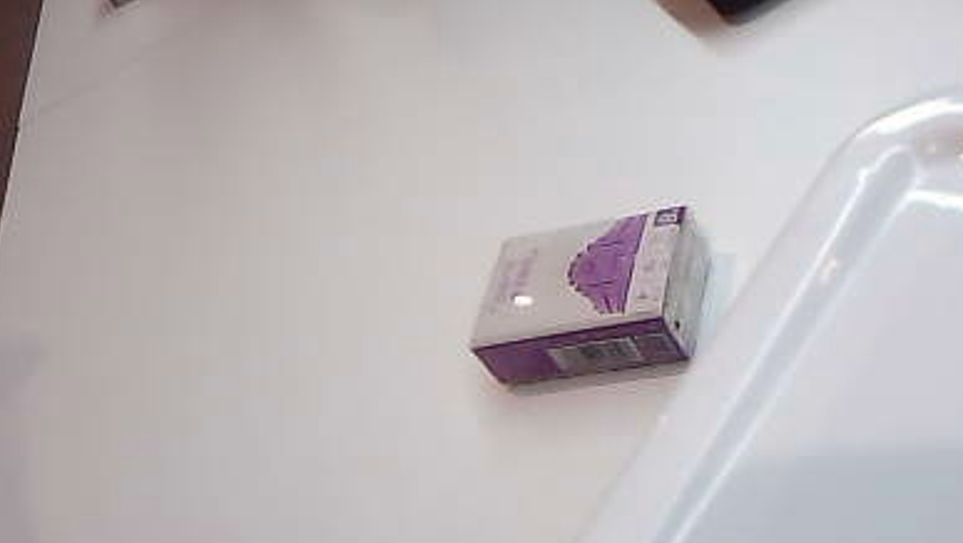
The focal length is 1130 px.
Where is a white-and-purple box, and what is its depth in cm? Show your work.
Position in the image: (600, 295)
Edge pixels: (479, 312), (705, 279)
Size in pixels = √((705 − 479)² + (312 − 279)²) = 228 px
Physical size ≈ 8.1 cm
Depth = focal length × physical size / size in pixels = 1130 × 8.1 / 228 = 40.1 cm
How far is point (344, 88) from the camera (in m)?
0.637
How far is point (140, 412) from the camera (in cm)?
49.8
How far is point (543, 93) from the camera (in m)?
0.544
